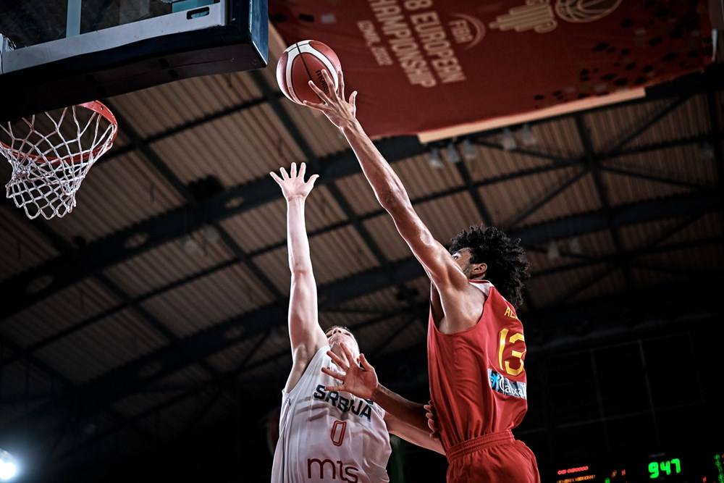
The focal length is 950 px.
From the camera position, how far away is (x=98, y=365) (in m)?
17.3

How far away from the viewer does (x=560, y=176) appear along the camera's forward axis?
47.5 ft

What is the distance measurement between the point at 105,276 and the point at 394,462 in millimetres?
5384

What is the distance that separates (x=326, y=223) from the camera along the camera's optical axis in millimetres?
14891

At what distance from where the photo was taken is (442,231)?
15.4 metres

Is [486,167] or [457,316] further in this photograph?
[486,167]

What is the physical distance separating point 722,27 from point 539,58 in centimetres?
162

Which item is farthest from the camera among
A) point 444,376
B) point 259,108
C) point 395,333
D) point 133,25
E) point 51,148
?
point 395,333

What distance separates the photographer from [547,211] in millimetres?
15281

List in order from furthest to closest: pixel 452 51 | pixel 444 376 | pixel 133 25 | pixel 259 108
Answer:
pixel 259 108 → pixel 452 51 → pixel 133 25 → pixel 444 376

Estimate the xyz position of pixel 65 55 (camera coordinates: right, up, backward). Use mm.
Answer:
(-1605, 1007, -5152)

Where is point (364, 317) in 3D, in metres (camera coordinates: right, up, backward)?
(0.05, -1.41, -17.61)

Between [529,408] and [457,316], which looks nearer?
[457,316]

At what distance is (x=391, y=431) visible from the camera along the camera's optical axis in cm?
539

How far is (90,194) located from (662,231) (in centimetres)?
929

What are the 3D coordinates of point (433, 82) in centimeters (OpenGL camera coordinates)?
(66, 147, -884)

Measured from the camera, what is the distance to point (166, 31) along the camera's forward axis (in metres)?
4.99

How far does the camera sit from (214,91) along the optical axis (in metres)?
12.4

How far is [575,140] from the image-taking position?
13.8m

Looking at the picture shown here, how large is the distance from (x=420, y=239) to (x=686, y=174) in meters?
11.6

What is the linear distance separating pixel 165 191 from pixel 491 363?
33.1ft

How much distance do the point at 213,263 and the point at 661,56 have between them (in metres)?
8.71

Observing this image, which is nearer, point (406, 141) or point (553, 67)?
point (553, 67)
